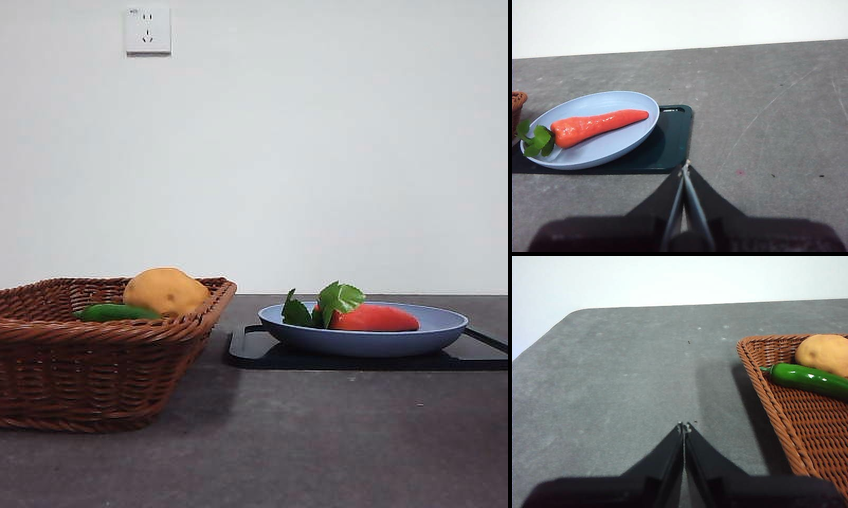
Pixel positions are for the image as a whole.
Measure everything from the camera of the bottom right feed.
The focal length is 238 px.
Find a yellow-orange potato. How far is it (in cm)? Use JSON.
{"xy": [824, 352], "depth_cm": 31.2}
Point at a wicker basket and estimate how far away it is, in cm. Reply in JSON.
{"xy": [764, 387], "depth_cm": 26.2}
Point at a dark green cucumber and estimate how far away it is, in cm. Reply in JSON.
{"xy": [806, 378], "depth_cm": 31.4}
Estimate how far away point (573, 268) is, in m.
0.66
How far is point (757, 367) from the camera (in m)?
0.29
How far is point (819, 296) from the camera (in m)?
0.73
